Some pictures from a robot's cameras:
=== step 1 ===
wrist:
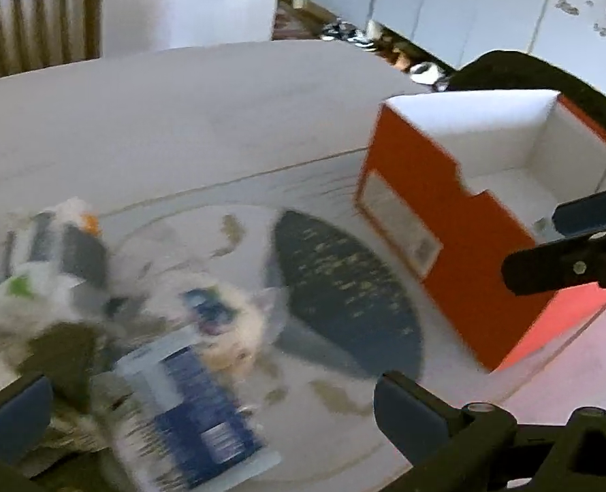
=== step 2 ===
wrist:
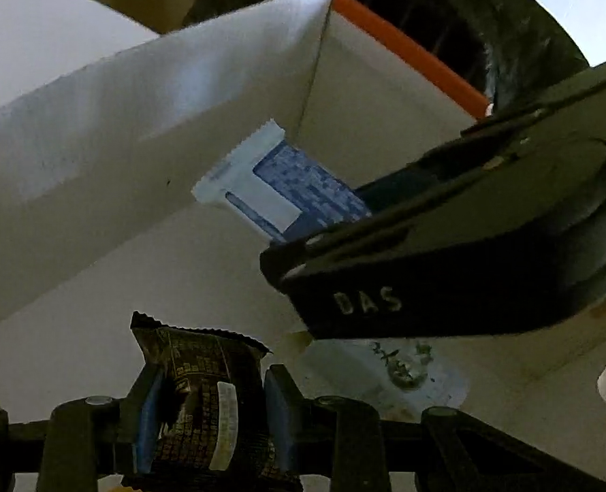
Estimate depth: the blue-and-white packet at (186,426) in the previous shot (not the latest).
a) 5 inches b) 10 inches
b
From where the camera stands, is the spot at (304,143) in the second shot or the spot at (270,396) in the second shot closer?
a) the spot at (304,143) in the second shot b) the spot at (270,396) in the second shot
b
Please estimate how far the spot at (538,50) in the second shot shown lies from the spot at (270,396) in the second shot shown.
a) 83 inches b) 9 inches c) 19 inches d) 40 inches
c
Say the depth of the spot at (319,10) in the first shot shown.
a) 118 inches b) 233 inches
a
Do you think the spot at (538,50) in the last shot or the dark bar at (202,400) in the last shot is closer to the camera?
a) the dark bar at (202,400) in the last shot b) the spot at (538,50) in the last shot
a
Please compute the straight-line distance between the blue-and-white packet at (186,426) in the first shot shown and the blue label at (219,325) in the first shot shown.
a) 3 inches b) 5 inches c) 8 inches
a
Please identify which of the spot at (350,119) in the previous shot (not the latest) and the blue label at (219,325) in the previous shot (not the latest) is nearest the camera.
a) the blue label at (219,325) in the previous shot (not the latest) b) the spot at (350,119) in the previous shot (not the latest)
a
